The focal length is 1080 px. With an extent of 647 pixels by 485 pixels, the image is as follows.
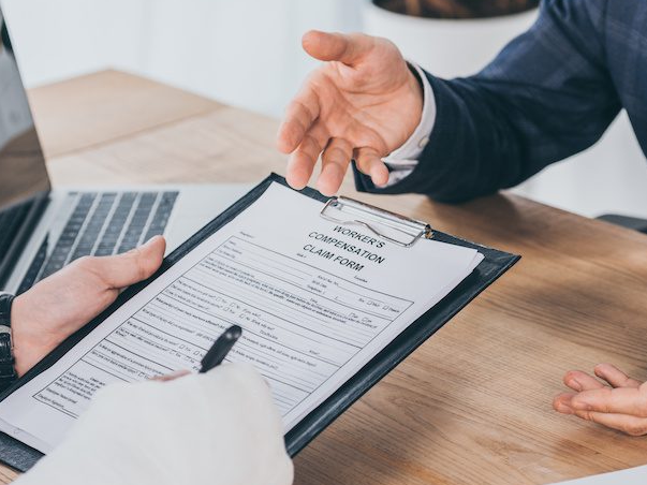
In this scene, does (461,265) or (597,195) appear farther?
(597,195)

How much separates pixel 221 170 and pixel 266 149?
0.28ft

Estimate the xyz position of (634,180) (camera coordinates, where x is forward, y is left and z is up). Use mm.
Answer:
(2891, -826, 164)

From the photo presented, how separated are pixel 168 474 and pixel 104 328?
0.87ft

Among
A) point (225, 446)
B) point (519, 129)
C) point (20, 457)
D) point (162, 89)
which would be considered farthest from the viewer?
point (162, 89)

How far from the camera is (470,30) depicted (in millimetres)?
2584

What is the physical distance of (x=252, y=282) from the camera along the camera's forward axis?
3.05 ft

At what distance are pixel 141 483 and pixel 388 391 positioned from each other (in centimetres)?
32

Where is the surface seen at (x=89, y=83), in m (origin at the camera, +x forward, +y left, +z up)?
(1.71, 0.37, 0.25)

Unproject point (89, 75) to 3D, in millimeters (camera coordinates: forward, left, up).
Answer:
(1739, 377, 269)

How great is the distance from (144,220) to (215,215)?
82 mm

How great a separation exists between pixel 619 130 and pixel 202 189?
73.1 inches

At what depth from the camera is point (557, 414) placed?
911 mm

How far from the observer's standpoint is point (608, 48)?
1.40 m

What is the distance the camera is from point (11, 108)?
1281 millimetres

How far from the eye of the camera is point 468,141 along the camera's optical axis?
1.27m

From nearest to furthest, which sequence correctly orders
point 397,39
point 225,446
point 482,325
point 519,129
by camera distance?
point 225,446 → point 482,325 → point 519,129 → point 397,39

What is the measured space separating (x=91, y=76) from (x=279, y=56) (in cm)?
182

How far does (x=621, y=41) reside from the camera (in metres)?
1.38

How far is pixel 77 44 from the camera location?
9.66 feet

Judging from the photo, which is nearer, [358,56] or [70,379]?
[70,379]

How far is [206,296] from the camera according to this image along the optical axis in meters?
0.93
